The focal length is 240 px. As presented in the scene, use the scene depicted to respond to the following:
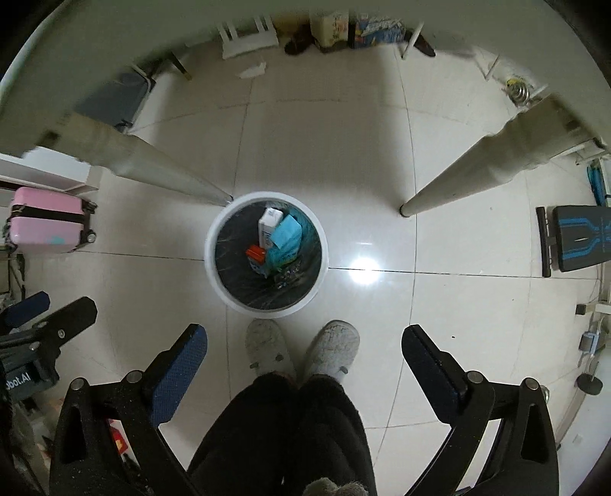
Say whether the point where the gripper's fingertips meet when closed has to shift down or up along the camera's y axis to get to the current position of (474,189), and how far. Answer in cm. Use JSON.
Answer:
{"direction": "up", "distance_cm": 15.0}

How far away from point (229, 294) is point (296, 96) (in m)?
0.696

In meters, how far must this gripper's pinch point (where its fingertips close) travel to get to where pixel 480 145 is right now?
0.323

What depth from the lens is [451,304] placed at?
2.086 feet

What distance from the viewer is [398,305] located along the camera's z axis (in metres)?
0.656

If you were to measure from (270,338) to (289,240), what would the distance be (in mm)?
314

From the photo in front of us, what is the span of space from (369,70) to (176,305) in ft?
3.672

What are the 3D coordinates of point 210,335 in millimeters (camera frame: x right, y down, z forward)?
(-311, 253, 717)

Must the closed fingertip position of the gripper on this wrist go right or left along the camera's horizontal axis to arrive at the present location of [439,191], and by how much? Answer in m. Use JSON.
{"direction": "right", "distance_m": 0.262}

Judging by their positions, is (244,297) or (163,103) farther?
(163,103)

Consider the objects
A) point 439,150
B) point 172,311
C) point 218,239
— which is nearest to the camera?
point 218,239

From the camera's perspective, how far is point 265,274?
607 millimetres

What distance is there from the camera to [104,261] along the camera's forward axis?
770mm

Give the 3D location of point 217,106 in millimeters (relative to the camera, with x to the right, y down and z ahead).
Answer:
(-331, -589, 721)

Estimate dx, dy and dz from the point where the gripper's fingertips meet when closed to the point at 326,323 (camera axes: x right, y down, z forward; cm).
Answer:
(6.5, 15.1, 55.1)

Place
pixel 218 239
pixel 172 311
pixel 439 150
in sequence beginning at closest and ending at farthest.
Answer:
pixel 218 239, pixel 439 150, pixel 172 311

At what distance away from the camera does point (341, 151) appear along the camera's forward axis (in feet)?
2.200

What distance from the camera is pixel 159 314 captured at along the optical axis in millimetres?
737

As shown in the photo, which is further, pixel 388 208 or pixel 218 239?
pixel 388 208

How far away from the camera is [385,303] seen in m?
0.660

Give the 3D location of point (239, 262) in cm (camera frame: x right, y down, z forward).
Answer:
(-15.8, 0.6, 56.5)

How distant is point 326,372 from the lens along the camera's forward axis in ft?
1.995

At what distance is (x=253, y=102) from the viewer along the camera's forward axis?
27.73 inches

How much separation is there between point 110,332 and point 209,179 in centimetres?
82.7

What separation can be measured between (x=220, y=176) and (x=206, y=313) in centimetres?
45.8

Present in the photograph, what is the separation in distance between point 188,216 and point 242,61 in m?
0.711

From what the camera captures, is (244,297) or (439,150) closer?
(244,297)
